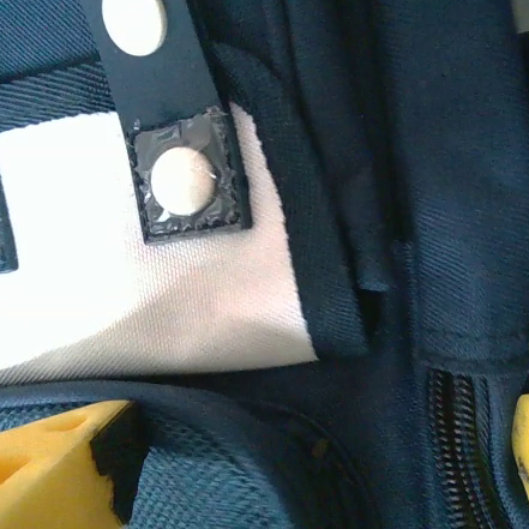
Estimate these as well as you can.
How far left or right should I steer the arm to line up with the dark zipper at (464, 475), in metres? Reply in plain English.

Measured sideways from the fingers, the position of the dark zipper at (464, 475) is 0.029 m right.

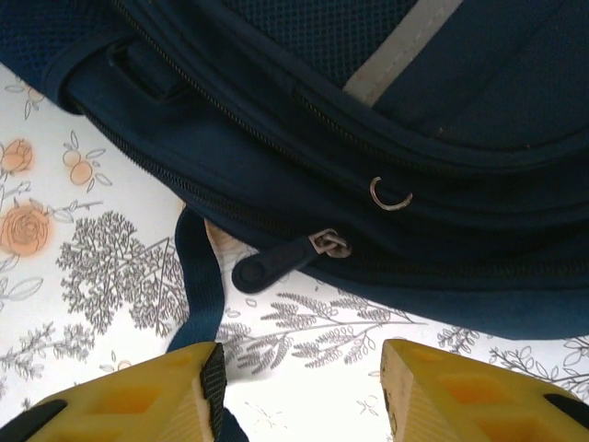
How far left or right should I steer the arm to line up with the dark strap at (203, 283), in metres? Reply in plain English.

Measured sideways from the fingers, the position of the dark strap at (203, 283) is 0.044 m left.

